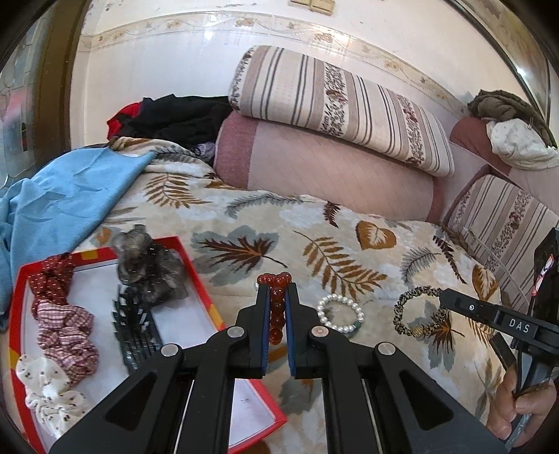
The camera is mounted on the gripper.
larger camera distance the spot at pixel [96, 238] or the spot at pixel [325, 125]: The spot at pixel [325, 125]
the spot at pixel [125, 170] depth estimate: 38.5 cm
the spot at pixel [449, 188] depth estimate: 62.6 cm
